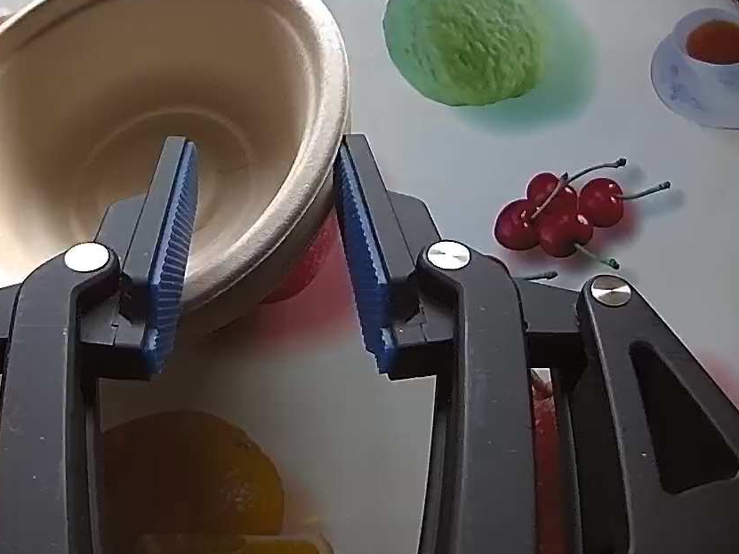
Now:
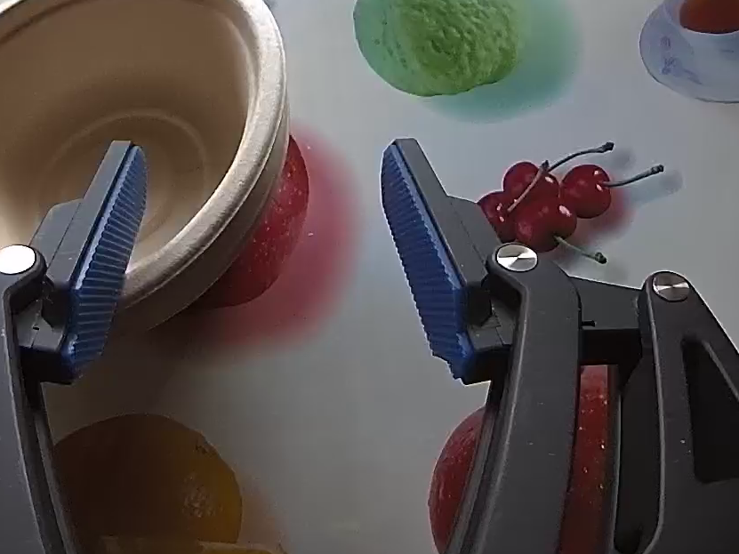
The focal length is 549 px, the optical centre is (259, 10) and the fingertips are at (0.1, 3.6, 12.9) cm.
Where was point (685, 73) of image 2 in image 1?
[690, 100]
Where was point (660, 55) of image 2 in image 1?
[668, 82]
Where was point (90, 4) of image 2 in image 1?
out of view
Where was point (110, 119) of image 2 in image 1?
[152, 114]
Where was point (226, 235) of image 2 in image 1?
[291, 238]
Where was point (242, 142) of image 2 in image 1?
[304, 144]
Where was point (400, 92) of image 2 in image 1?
[430, 101]
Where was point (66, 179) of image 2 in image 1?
[105, 173]
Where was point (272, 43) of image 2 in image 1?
[334, 45]
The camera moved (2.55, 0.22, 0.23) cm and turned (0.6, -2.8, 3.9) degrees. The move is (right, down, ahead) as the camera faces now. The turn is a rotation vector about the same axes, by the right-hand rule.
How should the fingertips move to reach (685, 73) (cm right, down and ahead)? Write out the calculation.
Match in image 1: (690, 100)
Lens distortion: too large to triangulate
Estimated depth ≈ 15.6 cm
Right of the camera ≈ 15.6 cm
Down from the camera ≈ 2.3 cm
Offset = (right, down, depth) − fingertips = (15.6, 2.3, 15.6) − (0.1, 3.6, 12.9) = (15.5, -1.3, 2.7) cm
Between the fingers? no
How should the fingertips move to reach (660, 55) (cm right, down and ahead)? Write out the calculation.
Match in image 1: (668, 82)
Lens distortion: too large to triangulate
Estimated depth ≈ 16.5 cm
Right of the camera ≈ 15.0 cm
Down from the camera ≈ 1.7 cm
Offset = (right, down, depth) − fingertips = (15.0, 1.7, 16.5) − (0.1, 3.6, 12.9) = (14.9, -1.9, 3.6) cm
Between the fingers? no
